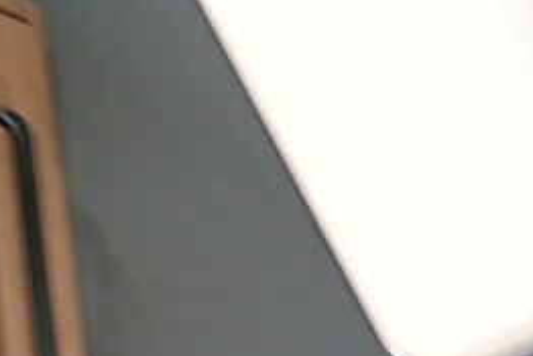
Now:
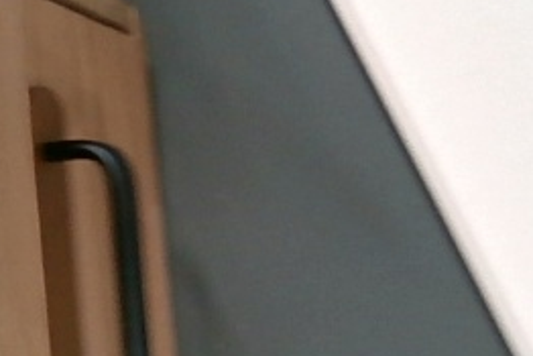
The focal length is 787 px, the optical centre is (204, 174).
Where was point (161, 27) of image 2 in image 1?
[57, 19]
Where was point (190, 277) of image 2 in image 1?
[88, 231]
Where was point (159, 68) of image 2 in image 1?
[56, 53]
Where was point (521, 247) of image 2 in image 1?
[355, 193]
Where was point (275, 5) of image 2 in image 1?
out of view
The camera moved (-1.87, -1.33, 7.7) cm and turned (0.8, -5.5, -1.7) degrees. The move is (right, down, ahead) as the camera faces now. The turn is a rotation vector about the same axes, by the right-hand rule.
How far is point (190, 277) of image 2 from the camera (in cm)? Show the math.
In image 1: (88, 231)
Lens distortion: small
Corrected for the turn = (88, 231) rotated by (-0.8, 5.5, 1.7) degrees = (162, 239)
Parallax in y = 239 - 277 = -38 px
Pixels from centre = 239 - 174 = 65 px
Depth = (focal length * move down - pixels from centre * move ahead) / parallax = (787 * (-1.33) - 65 * 7.7) / (-38) = (-1046.71 - 500.5) / (-38) = -1547.21 / (-38) = 40.7 cm
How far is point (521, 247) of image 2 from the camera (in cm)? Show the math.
In image 1: (355, 193)
Lens distortion: small
Corrected for the turn = (355, 193) rotated by (-0.8, 5.5, 1.7) degrees = (434, 210)
Parallax in x = 434 - 521 = -87 px
Pixels from centre = 434 - 204 = 230 px
Depth = (focal length * move right - pixels from centre * move ahead) / parallax = (787 * (-1.87) - 230 * 7.7) / (-87) = (-1471.69 - 1771) / (-87) = -3242.69 / (-87) = 37.3 cm
